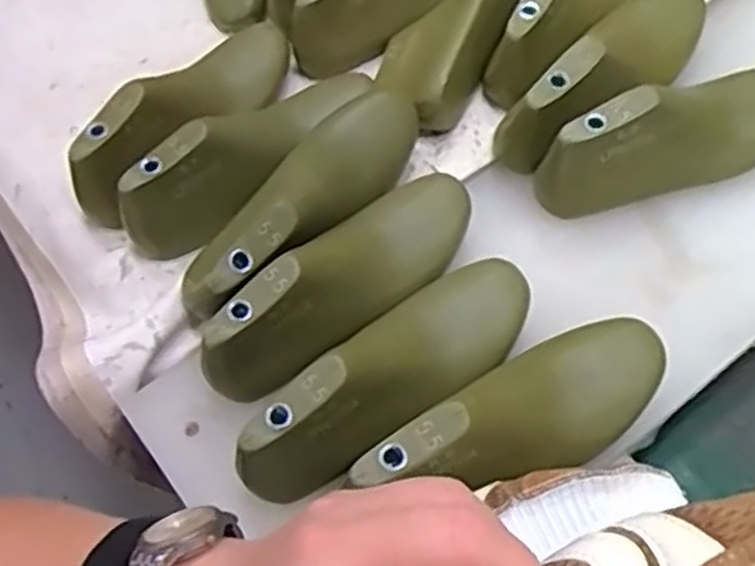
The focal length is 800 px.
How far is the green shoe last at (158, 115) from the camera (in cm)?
63.9
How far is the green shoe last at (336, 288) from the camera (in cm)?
54.6
